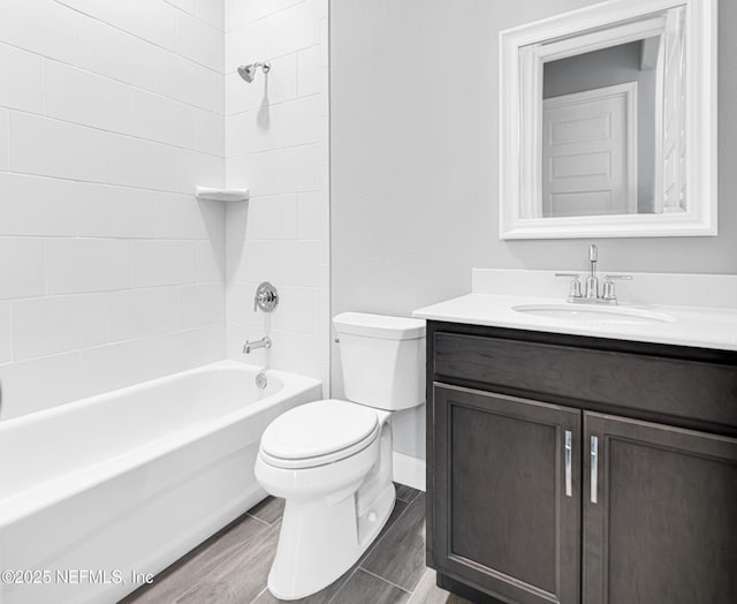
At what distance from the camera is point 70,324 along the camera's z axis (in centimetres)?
184

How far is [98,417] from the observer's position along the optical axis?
1874 millimetres

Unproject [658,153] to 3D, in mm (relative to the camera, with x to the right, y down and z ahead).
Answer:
(934, -477, 1457)

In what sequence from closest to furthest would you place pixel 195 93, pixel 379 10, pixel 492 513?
pixel 492 513, pixel 379 10, pixel 195 93

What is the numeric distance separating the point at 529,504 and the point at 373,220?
4.19 ft

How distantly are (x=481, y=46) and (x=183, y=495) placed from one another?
6.36 ft

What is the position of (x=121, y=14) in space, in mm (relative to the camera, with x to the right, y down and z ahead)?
(-1067, -1241, 1951)

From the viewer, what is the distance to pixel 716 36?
133 centimetres

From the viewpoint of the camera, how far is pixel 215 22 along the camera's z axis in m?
2.36

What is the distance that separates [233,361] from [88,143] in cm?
125

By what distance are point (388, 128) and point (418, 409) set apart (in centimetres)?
122

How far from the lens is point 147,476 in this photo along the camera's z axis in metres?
1.39

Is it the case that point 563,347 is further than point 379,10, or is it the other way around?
point 379,10

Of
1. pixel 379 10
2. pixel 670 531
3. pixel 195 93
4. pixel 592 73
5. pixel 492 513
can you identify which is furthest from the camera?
pixel 195 93

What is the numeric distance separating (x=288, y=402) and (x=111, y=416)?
0.75 meters

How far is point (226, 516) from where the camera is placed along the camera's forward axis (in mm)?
1724

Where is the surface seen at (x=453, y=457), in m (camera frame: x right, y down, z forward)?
(0.25, 0.45, 1.31)

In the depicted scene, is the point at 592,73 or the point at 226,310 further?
the point at 226,310

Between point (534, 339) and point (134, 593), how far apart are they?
4.68 feet

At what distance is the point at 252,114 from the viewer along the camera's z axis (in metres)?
2.34

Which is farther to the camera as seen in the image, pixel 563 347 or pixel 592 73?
pixel 592 73

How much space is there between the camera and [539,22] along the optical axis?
158cm

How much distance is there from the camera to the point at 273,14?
2.23 m
